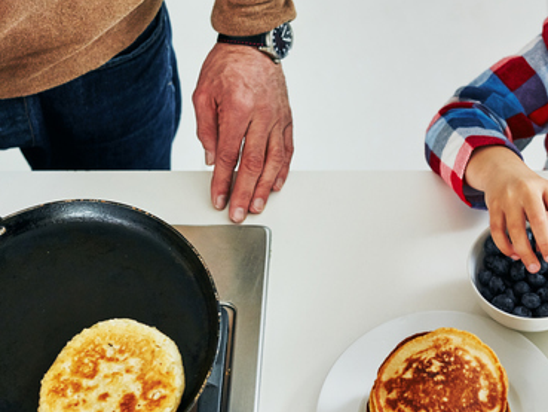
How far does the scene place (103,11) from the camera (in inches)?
50.9

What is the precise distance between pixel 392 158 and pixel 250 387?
58.3 inches

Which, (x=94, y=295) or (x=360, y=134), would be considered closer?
(x=94, y=295)

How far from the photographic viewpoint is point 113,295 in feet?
3.43

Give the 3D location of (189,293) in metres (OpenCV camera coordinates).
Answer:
(-0.11, 0.11, 1.02)

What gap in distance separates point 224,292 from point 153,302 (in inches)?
3.9

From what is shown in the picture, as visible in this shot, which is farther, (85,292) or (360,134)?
(360,134)

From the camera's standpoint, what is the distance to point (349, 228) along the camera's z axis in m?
1.14

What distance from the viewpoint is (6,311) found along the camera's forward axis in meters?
1.04

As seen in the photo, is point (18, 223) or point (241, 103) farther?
point (241, 103)

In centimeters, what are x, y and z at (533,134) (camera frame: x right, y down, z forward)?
(45, -12, 135)

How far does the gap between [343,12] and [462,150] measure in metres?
1.64

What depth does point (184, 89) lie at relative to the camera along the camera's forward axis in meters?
2.68

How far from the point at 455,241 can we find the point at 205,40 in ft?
5.89

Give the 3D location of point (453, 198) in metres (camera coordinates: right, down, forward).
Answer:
(0.26, -0.01, 1.15)

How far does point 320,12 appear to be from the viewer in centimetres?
267

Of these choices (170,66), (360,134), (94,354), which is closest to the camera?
(94,354)

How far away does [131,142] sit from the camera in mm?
1577

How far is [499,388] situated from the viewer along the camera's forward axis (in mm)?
850

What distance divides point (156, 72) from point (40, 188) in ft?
1.27

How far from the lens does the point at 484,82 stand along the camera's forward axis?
128 cm

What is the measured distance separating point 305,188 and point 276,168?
51mm

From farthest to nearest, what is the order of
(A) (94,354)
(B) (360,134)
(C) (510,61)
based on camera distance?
(B) (360,134), (C) (510,61), (A) (94,354)
